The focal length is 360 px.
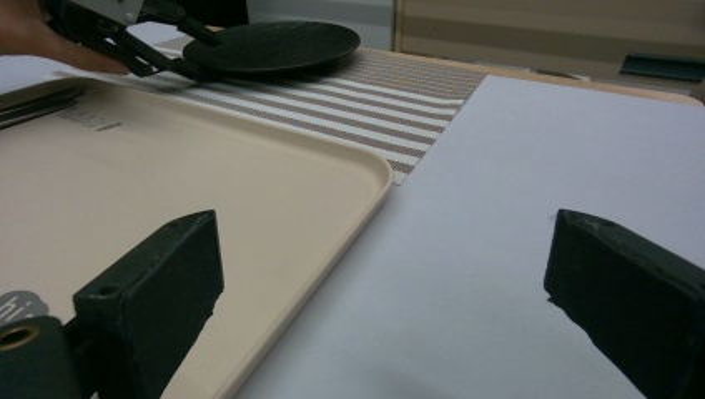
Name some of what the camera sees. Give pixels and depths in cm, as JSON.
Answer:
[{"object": "plate", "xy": [275, 39], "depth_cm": 47.4}]

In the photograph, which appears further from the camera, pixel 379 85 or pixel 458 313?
pixel 379 85

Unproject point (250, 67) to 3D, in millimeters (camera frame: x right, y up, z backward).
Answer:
(-114, 147, -403)

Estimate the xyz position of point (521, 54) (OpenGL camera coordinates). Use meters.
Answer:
(0.611, 0.523, -1.296)

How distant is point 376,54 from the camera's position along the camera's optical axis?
18.30 inches

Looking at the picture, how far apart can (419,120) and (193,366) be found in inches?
9.77

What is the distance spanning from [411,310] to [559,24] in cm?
137.7

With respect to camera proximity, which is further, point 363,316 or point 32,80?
point 32,80

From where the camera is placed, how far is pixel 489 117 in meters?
0.315

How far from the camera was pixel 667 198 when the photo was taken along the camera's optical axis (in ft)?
0.740

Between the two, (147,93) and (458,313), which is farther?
(147,93)

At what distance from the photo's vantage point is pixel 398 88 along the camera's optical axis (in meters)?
0.369

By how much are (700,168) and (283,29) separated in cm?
46.7

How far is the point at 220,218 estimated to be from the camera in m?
0.210

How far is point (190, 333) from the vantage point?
7.6 cm

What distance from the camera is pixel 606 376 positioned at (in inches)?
5.46

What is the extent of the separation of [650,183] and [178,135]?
1.131 ft

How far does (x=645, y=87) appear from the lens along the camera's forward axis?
116.9 centimetres
